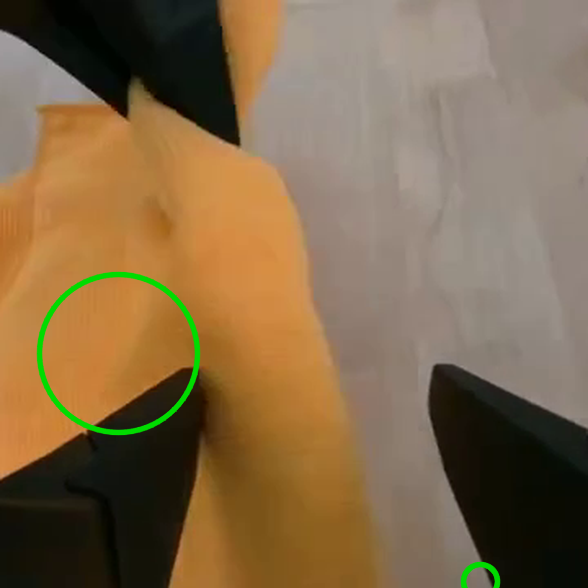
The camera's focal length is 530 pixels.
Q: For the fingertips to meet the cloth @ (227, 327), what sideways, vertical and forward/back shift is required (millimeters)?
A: 18 to the left; 12 up; 4 forward
